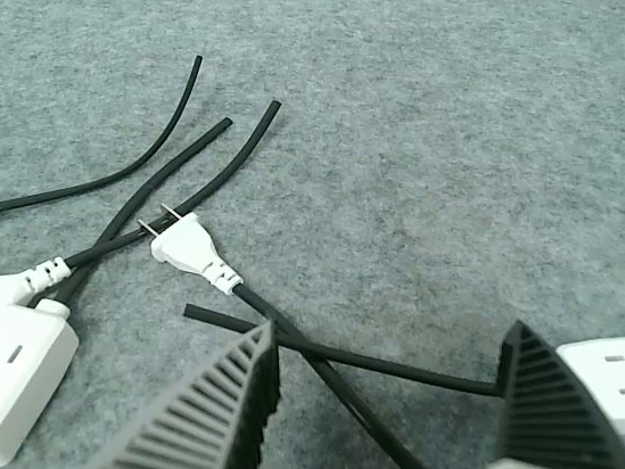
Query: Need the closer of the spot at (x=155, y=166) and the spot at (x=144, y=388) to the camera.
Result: spot at (x=144, y=388)
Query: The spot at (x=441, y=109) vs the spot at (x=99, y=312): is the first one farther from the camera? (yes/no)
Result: yes
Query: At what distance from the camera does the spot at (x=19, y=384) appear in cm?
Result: 16.9
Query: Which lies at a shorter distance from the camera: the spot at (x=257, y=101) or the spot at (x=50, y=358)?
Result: spot at (x=50, y=358)
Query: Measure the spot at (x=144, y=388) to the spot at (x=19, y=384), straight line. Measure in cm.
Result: 3.9
